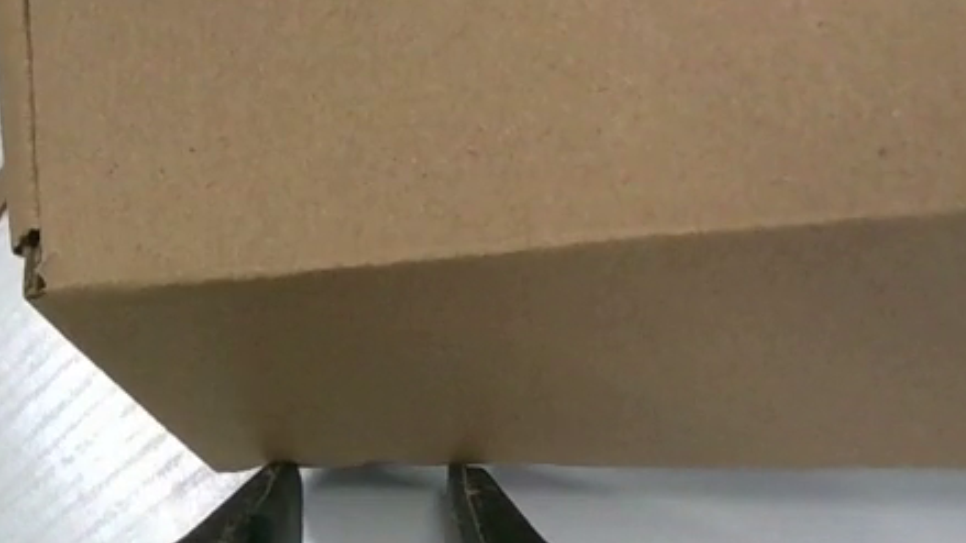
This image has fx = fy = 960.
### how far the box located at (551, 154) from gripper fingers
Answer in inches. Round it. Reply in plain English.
Distance is 3 inches.

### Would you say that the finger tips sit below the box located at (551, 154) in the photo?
Yes.

